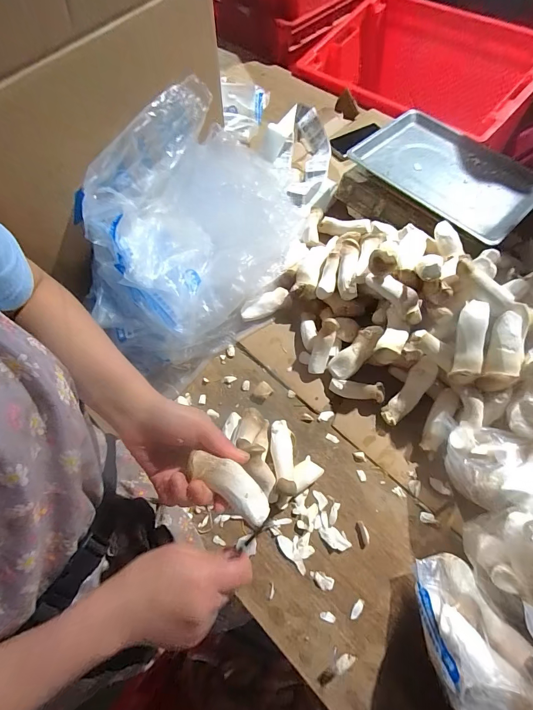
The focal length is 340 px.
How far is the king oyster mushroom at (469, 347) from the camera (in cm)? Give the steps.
Endpoints: (477, 300), (461, 385)
Physical size ≈ 12.1 cm
Apparent size = √((477 - 461)² + (385 - 300)²) = 86 px
Distance from the camera = focal length × physical size / apparent size = 340 × 12.1 / 86 = 47.8 cm
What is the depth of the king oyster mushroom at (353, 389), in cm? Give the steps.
Endpoints: (328, 388), (385, 393)
Physical size ≈ 9.3 cm
Apparent size = √((385 - 328)² + (393 - 388)²) = 57 px
Distance from the camera = focal length × physical size / apparent size = 340 × 9.3 / 57 = 55.5 cm
